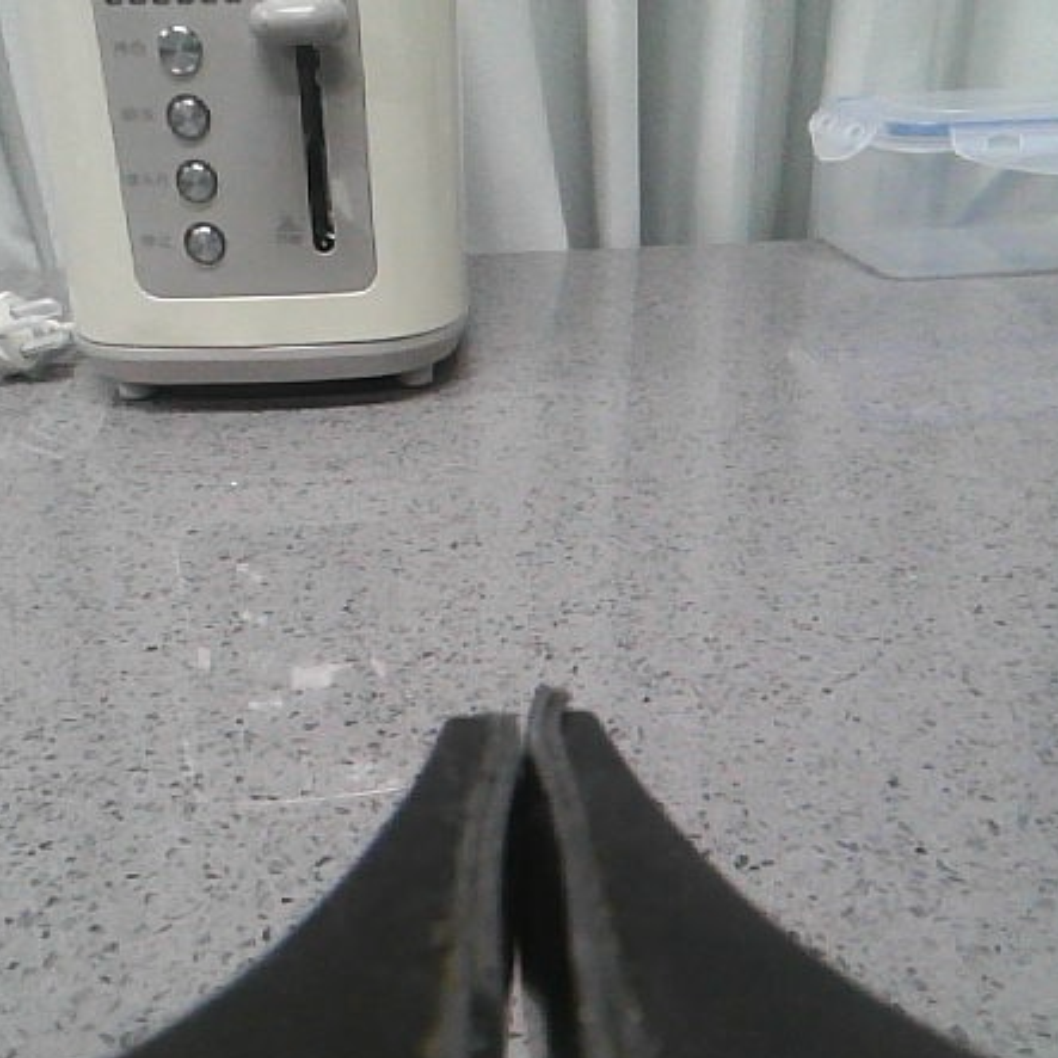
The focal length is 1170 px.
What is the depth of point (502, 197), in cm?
65.8
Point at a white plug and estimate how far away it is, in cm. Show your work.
Pixel: (3, 330)
Edges: (7, 292), (13, 375)
Size in pixels = √((13 − 7)² + (375 − 292)²) = 83 px
Real size ≈ 3.3 cm
Depth = focal length × real size ÷ size in pixels = 1170 × 3.3 ÷ 83 = 46.5 cm
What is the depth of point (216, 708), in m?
0.262
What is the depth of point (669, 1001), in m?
0.068
